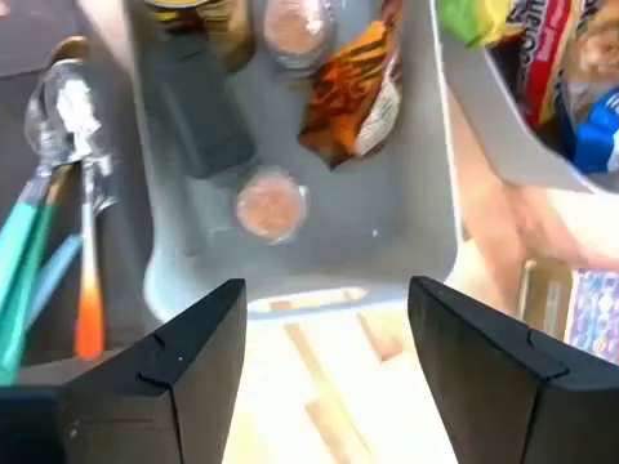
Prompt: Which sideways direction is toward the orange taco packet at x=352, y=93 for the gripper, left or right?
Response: right

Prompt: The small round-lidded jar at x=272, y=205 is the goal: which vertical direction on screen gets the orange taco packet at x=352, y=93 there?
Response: down

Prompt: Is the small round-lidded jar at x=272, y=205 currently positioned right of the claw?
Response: no

